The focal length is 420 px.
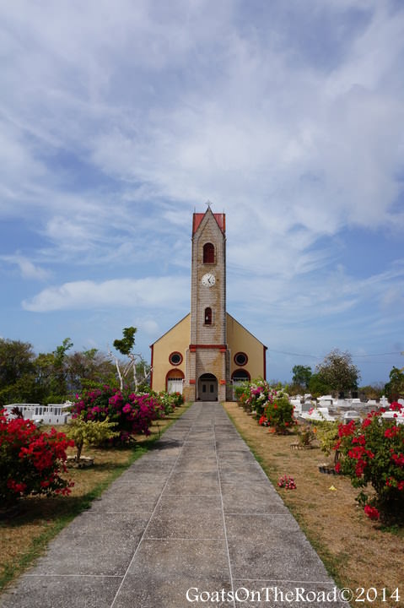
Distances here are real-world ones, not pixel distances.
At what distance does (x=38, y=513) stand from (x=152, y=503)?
1.74 meters

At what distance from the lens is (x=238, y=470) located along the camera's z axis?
945 cm

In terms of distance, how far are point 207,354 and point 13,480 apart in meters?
33.9

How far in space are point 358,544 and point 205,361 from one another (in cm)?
3438

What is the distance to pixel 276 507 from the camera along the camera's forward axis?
22.2 feet

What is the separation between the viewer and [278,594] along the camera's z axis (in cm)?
400

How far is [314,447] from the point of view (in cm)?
1328

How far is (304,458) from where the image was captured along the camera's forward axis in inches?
450

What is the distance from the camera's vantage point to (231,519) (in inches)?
239

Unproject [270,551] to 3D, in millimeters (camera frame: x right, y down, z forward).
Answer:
(800, 2888, 4949)

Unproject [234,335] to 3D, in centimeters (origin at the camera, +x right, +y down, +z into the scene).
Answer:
(345, 331, 4428)

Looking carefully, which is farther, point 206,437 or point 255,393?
point 255,393

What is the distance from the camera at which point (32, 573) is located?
4410mm

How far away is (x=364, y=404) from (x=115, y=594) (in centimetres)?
2598

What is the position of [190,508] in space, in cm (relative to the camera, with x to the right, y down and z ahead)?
(-18, 319, 659)

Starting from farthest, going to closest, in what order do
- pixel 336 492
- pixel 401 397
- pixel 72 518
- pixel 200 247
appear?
1. pixel 200 247
2. pixel 401 397
3. pixel 336 492
4. pixel 72 518

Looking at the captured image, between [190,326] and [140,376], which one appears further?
[140,376]

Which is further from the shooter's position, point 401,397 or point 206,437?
point 401,397

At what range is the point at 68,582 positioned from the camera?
419cm

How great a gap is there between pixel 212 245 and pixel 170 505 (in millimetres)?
36774

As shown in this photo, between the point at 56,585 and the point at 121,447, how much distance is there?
29.6 ft

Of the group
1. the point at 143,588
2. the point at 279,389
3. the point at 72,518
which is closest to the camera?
the point at 143,588

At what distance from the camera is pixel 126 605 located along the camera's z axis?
3744mm
